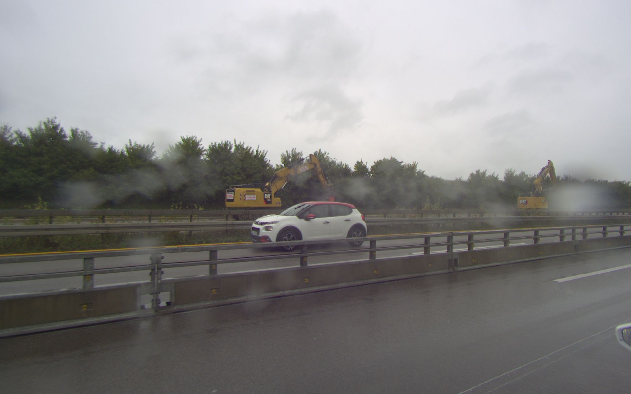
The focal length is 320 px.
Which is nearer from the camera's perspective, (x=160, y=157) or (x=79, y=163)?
(x=79, y=163)

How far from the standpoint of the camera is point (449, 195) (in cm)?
5399

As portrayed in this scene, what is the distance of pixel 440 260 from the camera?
7341 millimetres

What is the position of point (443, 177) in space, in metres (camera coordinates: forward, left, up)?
(57.20, -22.12, 3.68)

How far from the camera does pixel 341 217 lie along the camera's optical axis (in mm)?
10722

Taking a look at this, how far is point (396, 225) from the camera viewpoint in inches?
678

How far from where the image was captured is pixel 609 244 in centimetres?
1163

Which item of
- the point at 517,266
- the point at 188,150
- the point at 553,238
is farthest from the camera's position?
the point at 188,150

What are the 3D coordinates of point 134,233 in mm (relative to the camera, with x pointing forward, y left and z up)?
(11076, 6288, -1139)

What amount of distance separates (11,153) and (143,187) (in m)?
10.3

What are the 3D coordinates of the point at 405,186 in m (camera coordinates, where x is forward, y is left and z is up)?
(51.43, -13.88, 1.95)

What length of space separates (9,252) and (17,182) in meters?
25.4

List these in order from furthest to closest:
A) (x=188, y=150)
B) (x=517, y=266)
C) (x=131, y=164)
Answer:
(x=188, y=150) → (x=131, y=164) → (x=517, y=266)

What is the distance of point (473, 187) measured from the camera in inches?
2372

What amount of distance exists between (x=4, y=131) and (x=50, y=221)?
2864 centimetres

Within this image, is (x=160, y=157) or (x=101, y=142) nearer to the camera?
(x=101, y=142)

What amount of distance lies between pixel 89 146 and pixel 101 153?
1.30 meters

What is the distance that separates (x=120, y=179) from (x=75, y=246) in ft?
83.3

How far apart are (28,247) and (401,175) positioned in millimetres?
47338

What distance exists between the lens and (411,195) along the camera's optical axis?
4997 cm

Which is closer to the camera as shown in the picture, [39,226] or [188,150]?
[39,226]

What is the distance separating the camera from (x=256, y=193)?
25.4 meters

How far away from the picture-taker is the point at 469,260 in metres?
7.57
